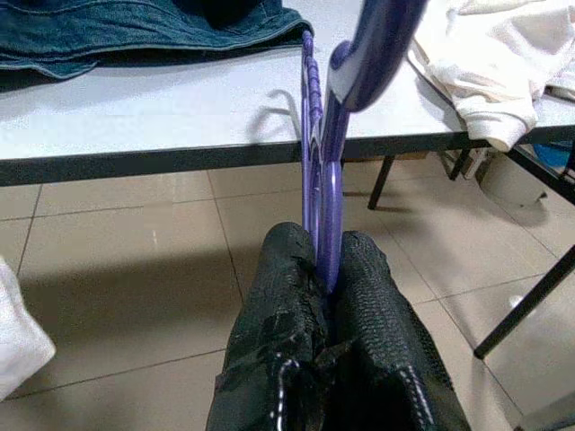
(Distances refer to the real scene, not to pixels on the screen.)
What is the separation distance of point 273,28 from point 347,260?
0.313 metres

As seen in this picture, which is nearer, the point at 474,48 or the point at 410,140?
the point at 410,140

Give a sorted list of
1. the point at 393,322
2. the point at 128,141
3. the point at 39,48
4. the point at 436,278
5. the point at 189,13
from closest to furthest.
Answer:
the point at 393,322 < the point at 128,141 < the point at 39,48 < the point at 189,13 < the point at 436,278

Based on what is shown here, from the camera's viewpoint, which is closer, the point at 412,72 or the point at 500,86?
the point at 500,86

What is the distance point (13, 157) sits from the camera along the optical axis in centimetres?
17.8

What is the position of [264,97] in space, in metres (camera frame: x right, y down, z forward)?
(-0.015, -0.083, 0.262)

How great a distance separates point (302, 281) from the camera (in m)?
0.067

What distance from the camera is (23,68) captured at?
0.793 ft

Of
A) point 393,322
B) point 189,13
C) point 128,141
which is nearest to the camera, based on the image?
point 393,322

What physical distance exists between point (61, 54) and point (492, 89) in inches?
12.01

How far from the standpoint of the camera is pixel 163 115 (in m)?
0.227

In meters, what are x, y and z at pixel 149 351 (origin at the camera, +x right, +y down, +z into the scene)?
(-0.310, 0.320, 0.830)

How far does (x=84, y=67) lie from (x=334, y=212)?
257mm

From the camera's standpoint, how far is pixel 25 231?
3.374 ft

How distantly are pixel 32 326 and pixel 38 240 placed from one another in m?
0.990

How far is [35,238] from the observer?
100.9cm

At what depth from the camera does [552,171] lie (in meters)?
0.684

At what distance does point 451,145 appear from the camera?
0.271 m

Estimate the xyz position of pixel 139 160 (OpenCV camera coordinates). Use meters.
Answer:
(-0.080, -0.028, 0.199)

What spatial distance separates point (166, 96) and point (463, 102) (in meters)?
0.212

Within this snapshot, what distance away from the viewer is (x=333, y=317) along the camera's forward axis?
2.72 inches

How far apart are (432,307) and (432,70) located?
2.832 feet
